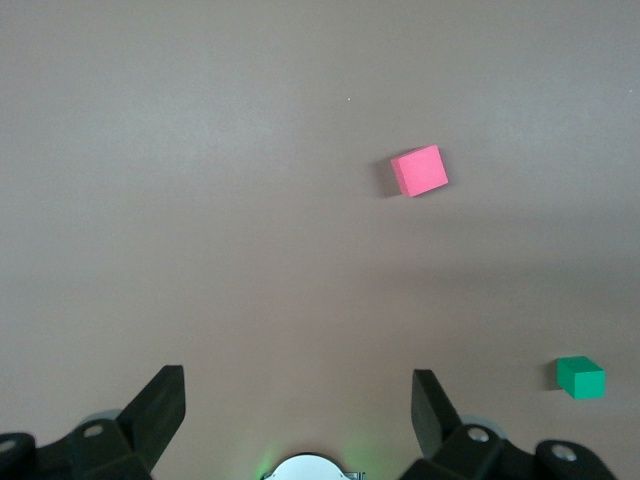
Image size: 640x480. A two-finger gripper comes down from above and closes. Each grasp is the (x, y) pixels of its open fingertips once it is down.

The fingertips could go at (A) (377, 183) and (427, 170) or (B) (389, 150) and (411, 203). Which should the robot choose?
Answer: B

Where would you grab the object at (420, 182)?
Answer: [[402, 151], [427, 193]]

